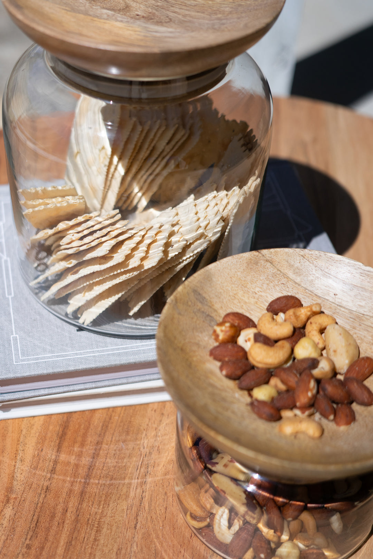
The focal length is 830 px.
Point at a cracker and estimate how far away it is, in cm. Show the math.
Position in the image: (89, 152)
Edges: (89, 97), (90, 209)
Apparent span = sqrt((90 - 89)^2 + (209 - 97)^2) = 112 px
Physical span ≈ 8.1 cm
Depth = focal length * physical span / apparent span = 830 * 8.1 / 112 = 60.0 cm
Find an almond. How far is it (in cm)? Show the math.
Position in the image: (227, 353)
Edges: (209, 352), (245, 353)
Apparent span = sqrt((245 - 209)^2 + (353 - 352)^2) = 36 px
Physical span ≈ 2.3 cm
Depth = focal length * physical span / apparent span = 830 * 2.3 / 36 = 53.0 cm
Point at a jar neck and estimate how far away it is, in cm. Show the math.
Position in the image: (136, 87)
Edges: (50, 69), (218, 82)
Apparent span = sqrt((218 - 50)^2 + (82 - 69)^2) = 169 px
Physical span ≈ 11.5 cm
Depth = focal length * physical span / apparent span = 830 * 11.5 / 169 = 56.5 cm
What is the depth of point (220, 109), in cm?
61.2
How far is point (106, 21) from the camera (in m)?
0.52
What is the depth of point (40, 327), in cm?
64.9
